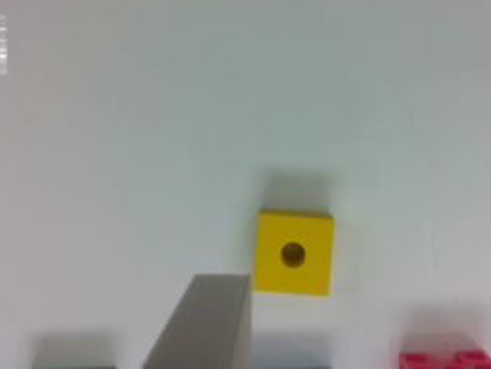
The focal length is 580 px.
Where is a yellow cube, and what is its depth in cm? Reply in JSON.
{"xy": [294, 251], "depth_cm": 37.9}
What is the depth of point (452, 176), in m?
0.391
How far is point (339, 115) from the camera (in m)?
0.391
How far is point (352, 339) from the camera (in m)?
0.392
